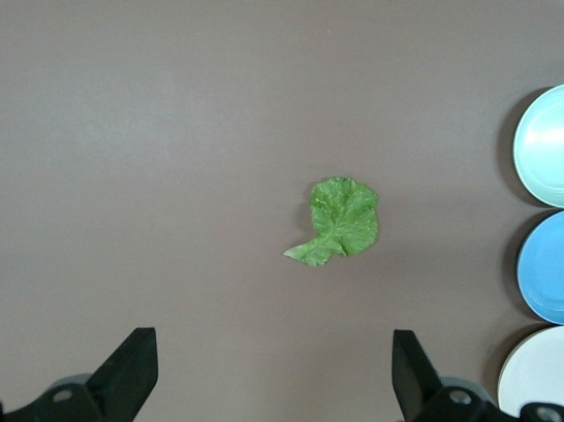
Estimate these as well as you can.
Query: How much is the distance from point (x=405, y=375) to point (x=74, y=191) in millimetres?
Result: Somewhere around 625 mm.
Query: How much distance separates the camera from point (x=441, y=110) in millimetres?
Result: The depth is 624 mm.
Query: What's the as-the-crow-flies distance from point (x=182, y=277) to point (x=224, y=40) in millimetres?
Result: ~376 mm
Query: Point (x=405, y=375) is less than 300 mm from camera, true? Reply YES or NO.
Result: YES
